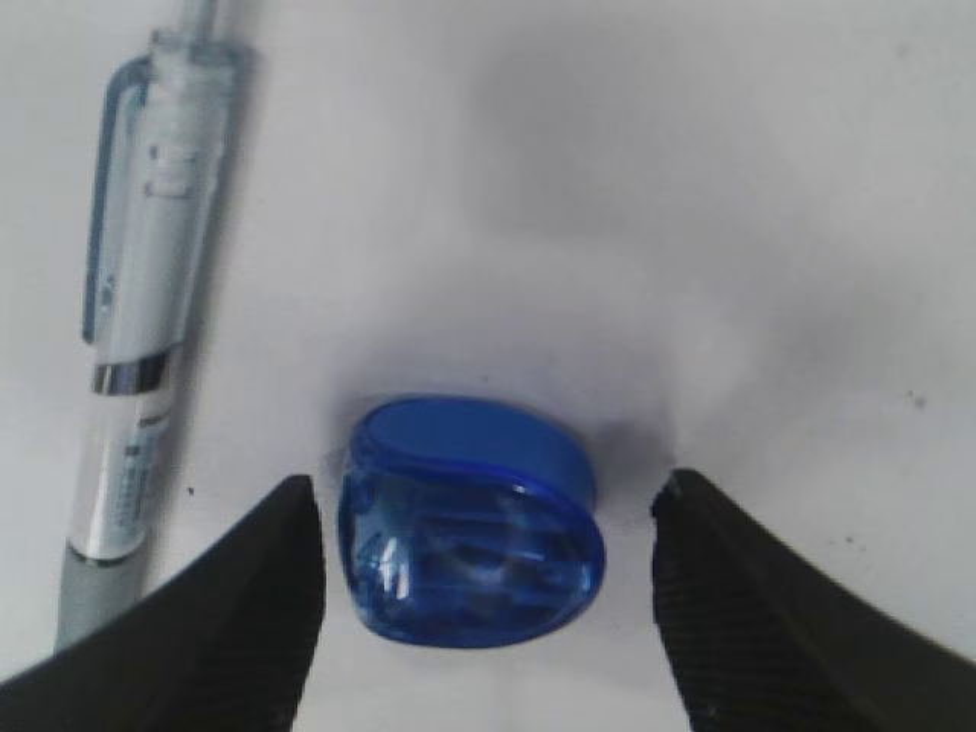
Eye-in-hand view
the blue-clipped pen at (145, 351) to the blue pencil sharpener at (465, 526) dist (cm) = 5.2
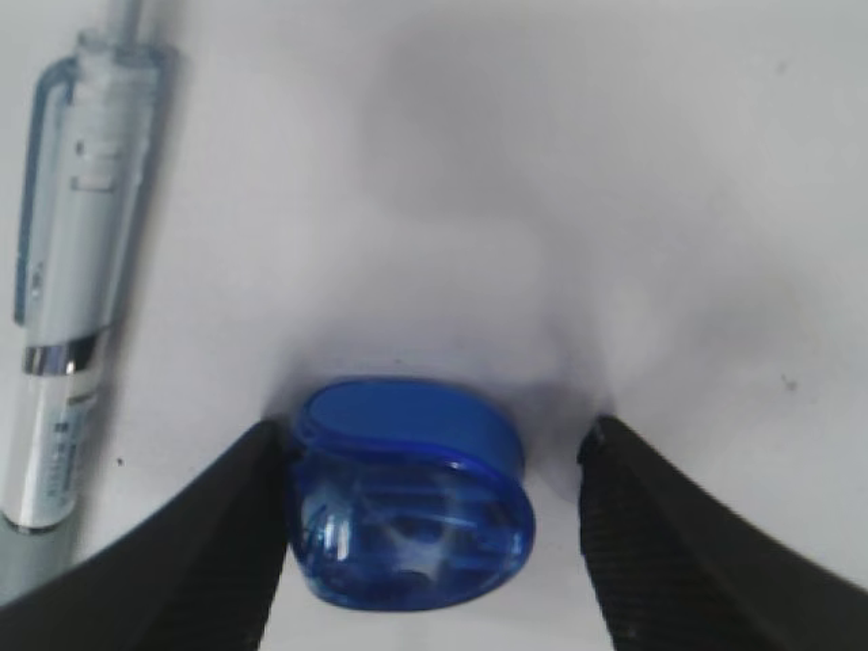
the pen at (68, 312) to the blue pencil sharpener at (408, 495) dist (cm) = 5.7
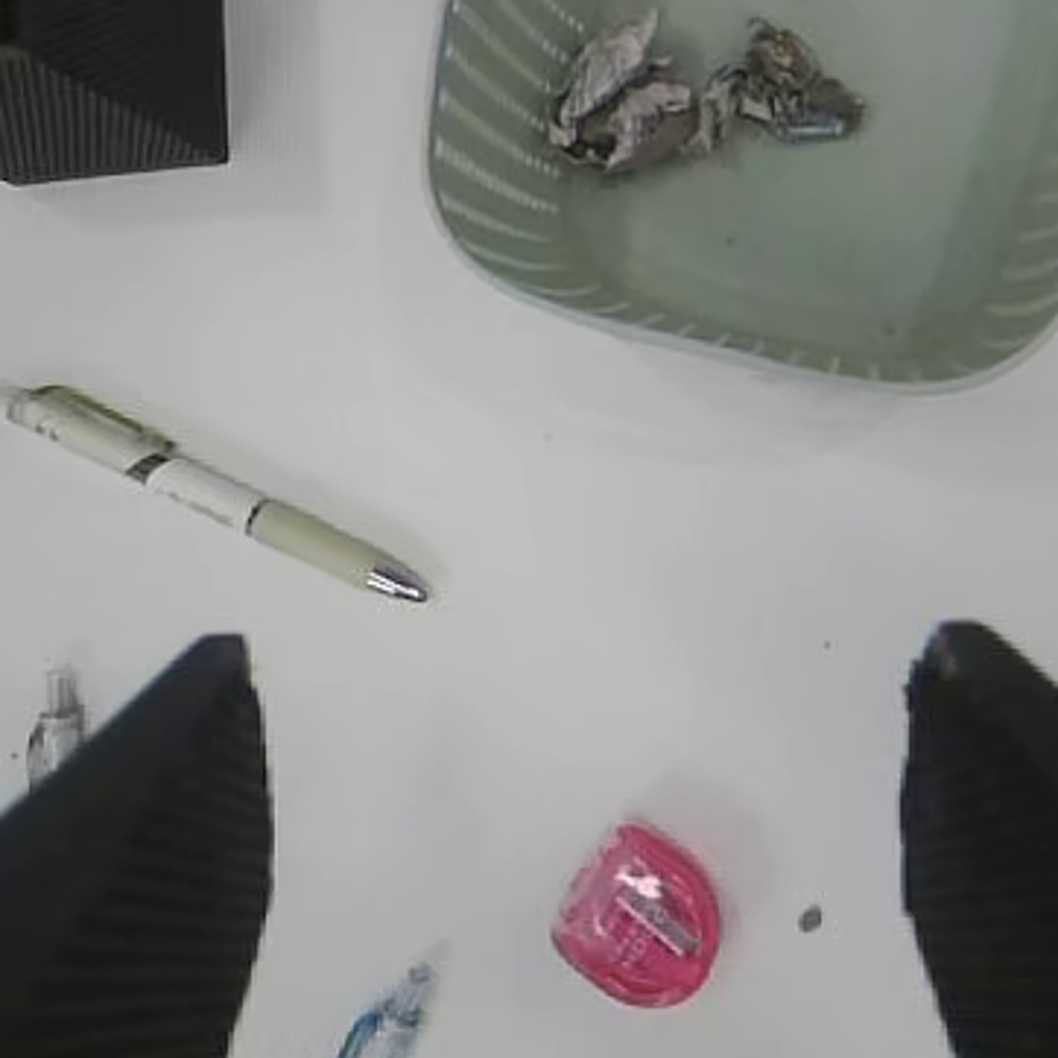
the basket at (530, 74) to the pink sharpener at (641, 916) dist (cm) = 22.2
